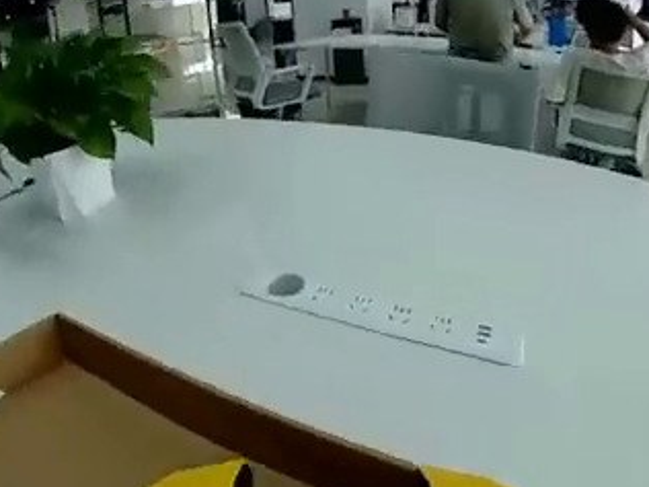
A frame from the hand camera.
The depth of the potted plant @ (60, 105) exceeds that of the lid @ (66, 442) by 13.1 inches.
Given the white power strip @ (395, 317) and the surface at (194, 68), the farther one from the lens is the surface at (194, 68).
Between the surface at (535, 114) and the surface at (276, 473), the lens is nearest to the surface at (276, 473).
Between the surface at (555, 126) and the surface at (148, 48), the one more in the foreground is the surface at (148, 48).
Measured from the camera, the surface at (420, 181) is 27.9 inches away.
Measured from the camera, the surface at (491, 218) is 23.2 inches away.
